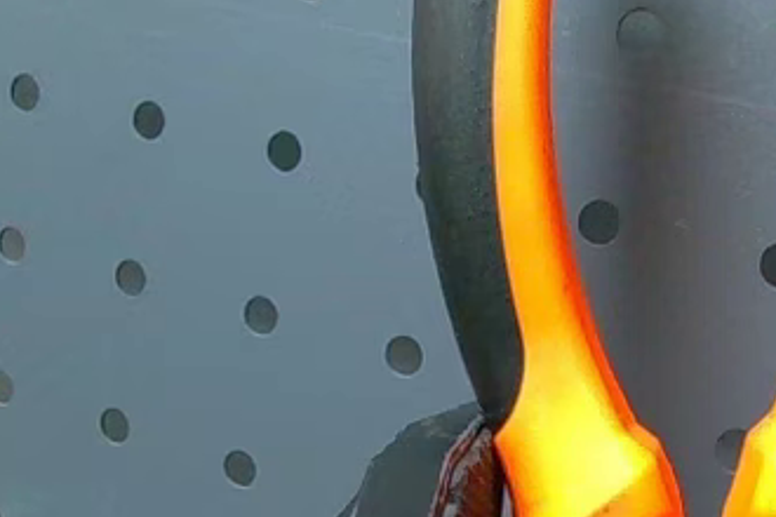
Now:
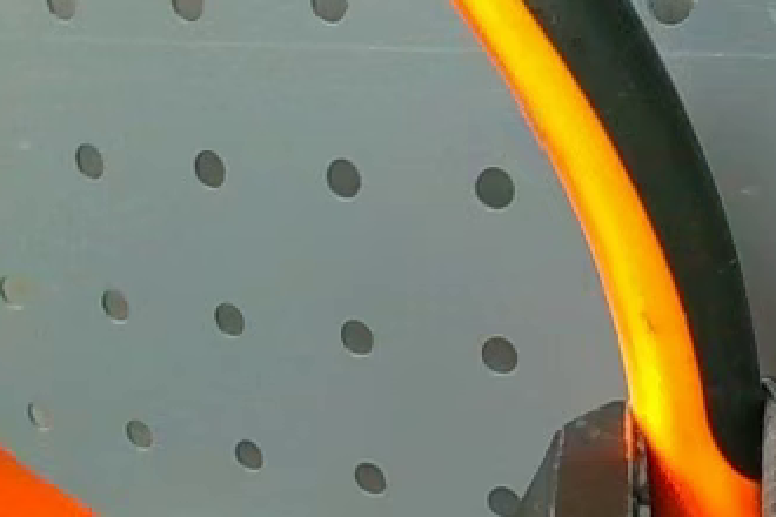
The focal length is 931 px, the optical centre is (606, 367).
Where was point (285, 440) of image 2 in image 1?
[155, 416]
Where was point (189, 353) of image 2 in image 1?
[77, 307]
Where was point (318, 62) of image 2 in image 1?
[284, 32]
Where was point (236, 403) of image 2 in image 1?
[114, 367]
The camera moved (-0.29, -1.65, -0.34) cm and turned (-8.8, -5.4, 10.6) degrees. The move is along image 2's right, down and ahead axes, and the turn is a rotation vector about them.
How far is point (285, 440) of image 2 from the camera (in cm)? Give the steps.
In image 1: (155, 416)
Lens distortion: small
Without the rotation = (155, 416) rotated by (8.8, 5.4, -10.6) degrees = (263, 345)
Parallax in y = 345 − 440 = -95 px
Pixels from centre = 345 − 367 = -22 px
Depth = (focal length × move down − pixels from centre × move ahead) / parallax = (931 × (-1.65) − (-22) × (-0.34)) / (-95) = (-1536.15 − 7.48) / (-95) = -1543.63 / (-95) = 16.2 cm
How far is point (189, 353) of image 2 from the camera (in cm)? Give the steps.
In image 1: (77, 307)
Lens distortion: small
Without the rotation = (77, 307) rotated by (8.8, 5.4, -10.6) degrees = (166, 256)
Parallax in y = 256 − 353 = -97 px
Pixels from centre = 256 − 367 = -111 px
Depth = (focal length × move down − pixels from centre × move ahead) / parallax = (931 × (-1.65) − (-111) × (-0.34)) / (-97) = (-1536.15 − 37.74) / (-97) = -1573.89 / (-97) = 16.2 cm
